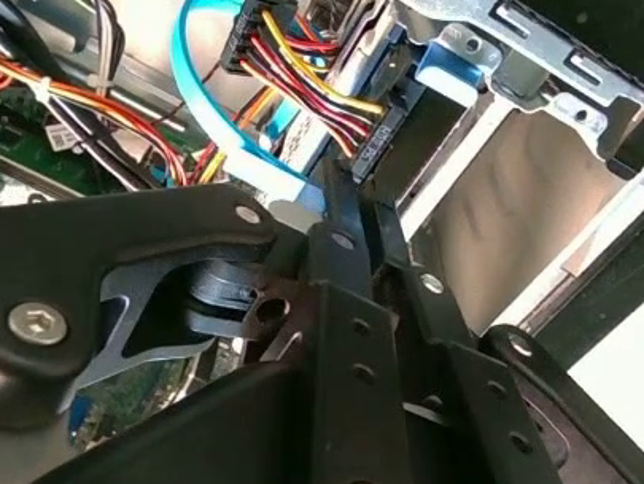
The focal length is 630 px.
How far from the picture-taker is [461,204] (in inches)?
12.84

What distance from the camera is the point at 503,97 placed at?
6.64 inches

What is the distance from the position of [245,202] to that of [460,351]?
0.047 m

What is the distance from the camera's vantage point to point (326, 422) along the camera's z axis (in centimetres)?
7.4

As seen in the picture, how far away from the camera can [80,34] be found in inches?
12.43

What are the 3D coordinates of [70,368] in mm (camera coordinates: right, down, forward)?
(-28, 14, 70)

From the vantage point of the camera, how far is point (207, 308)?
115 mm

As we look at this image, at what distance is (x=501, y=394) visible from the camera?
97 mm

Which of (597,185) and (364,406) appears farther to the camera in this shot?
(597,185)

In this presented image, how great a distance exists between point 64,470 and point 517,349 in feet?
0.277

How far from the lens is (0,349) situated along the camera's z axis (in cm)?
6.7

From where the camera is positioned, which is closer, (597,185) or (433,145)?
(433,145)

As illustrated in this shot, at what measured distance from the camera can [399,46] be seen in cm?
17.2

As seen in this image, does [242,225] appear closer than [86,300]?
No

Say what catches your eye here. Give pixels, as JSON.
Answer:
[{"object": "blue data cable", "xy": [186, 77]}]

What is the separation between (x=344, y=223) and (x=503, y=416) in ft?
0.205

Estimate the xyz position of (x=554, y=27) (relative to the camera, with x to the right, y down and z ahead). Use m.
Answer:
(0.053, -0.049, 0.144)

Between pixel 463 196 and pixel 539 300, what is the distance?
14.5 centimetres
